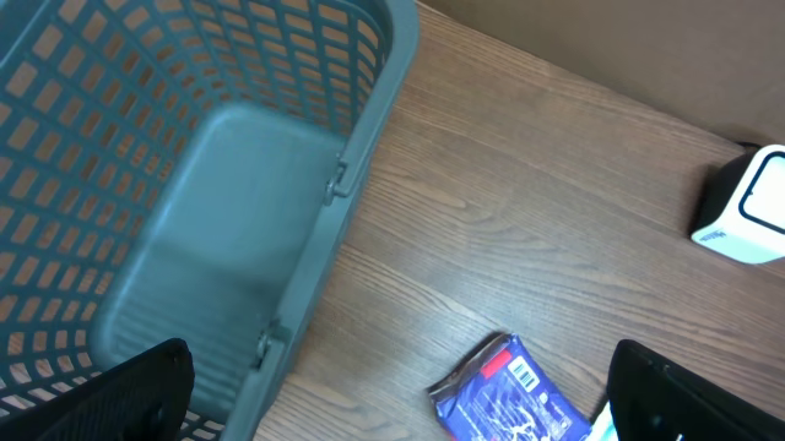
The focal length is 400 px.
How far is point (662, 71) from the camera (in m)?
0.519
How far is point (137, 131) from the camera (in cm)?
41.6
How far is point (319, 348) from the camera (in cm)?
48.6
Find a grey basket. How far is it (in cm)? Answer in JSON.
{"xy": [194, 110], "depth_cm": 50.0}
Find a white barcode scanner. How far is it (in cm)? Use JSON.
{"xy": [740, 226], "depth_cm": 46.6}
